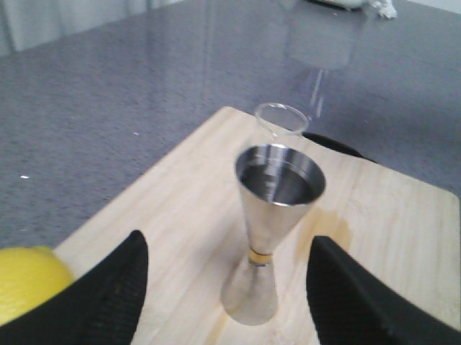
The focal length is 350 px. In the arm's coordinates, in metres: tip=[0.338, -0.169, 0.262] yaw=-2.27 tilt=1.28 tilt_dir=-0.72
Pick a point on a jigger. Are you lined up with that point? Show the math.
Jigger: pixel (281, 181)
Going straight down, the gripper lands: below the image
Offset right in the image ≈ 0.033 m
Offset up in the image ≈ 0.080 m
Image right, in the arm's axes = (cos(yaw), sin(yaw)) = (cos(-2.27), sin(-2.27)) = (-0.644, -0.765)
Image up, in the arm's axes = (-sin(yaw), cos(yaw)) = (0.765, -0.644)
Move = offset right · image right + offset up · image up = 0.033 · (-0.644, -0.765) + 0.080 · (0.765, -0.644) = (0.040, -0.077) m
Goal = tip + move = (0.338, -0.169) + (0.040, -0.077) = (0.378, -0.246) m
Length of the move = √(0.040² + (-0.077)²) = 0.087 m
Lined up (within 0.02 m)? 0.087 ≥ 0.02, so no
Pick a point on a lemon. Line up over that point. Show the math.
Lemon: pixel (34, 274)
Going straight down, the gripper lands: below the image
Offset right in the image ≈ -0.091 m
Offset up in the image ≈ 0.035 m
Image right, in the arm's axes = (cos(yaw), sin(yaw)) = (cos(-2.27), sin(-2.27)) = (-0.644, -0.765)
Image up, in the arm's axes = (-sin(yaw), cos(yaw)) = (0.765, -0.644)
Move = offset right · image right + offset up · image up = -0.091 · (-0.644, -0.765) + 0.035 · (0.765, -0.644) = (0.085, 0.047) m
Goal = tip + move = (0.338, -0.169) + (0.085, 0.047) = (0.423, -0.122) m
Length of the move = √(0.085² + 0.047²) = 0.097 m
Lined up before moving (within 0.02 m)? 0.097 ≥ 0.02, so no
